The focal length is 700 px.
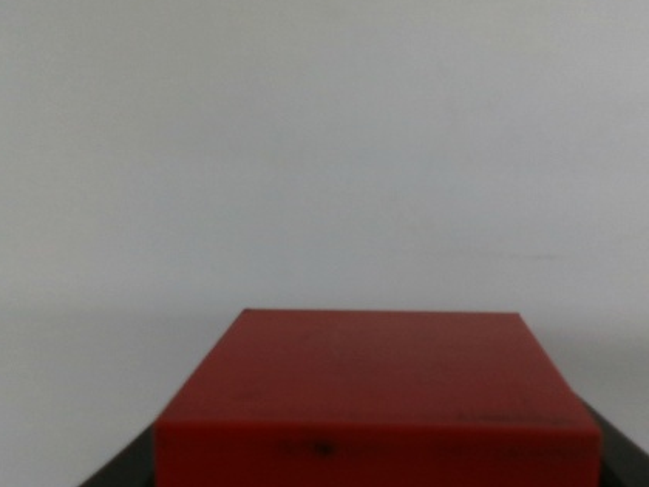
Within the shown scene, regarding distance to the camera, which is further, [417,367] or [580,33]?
[580,33]

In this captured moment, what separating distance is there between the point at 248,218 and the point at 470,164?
59 millimetres

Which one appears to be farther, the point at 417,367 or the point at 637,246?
the point at 637,246

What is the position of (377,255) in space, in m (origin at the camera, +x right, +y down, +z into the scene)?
(0.014, 0.003, 0.181)

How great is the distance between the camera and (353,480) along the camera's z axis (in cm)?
8.6

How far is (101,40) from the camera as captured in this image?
0.186 meters

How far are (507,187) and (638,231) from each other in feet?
0.113

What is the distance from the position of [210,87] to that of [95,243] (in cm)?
5.1

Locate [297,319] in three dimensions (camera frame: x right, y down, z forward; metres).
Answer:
(-0.005, 0.015, 0.140)

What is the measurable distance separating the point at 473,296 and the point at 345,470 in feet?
0.332

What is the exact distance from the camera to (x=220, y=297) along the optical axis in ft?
0.609

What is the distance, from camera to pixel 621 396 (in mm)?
177

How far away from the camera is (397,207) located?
0.180 meters

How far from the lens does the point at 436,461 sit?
85 mm

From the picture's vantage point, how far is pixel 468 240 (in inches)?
7.01

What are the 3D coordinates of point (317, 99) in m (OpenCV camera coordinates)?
(-0.002, -0.037, 0.180)

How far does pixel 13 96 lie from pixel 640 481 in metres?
0.173

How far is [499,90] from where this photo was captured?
0.575 feet

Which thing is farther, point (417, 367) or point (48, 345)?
point (48, 345)

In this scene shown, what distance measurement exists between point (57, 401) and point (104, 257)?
42mm

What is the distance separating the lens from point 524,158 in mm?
175
